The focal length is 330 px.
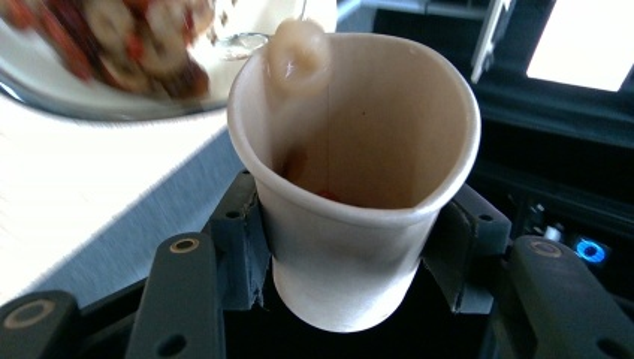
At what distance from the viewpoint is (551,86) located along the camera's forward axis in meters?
1.690

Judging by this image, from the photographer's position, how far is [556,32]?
1344 mm

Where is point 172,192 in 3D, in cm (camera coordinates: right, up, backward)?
(-48.9, -4.4, -110.3)

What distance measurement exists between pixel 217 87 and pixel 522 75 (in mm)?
2033

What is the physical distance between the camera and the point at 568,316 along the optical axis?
0.051 meters

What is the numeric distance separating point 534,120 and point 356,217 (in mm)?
2172

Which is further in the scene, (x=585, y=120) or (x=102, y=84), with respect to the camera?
(x=585, y=120)

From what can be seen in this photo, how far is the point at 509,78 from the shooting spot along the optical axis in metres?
1.779

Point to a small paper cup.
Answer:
[359, 195]

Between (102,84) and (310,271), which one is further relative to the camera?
(102,84)

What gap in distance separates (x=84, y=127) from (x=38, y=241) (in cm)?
8.2

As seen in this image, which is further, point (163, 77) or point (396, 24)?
point (396, 24)

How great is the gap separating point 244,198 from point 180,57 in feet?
0.214

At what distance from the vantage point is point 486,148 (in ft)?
3.776

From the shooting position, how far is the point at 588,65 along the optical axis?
134.2 cm

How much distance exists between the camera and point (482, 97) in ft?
6.252

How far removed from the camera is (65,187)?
8.56 inches

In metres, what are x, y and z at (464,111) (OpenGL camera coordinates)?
(0.035, 0.016, -0.076)
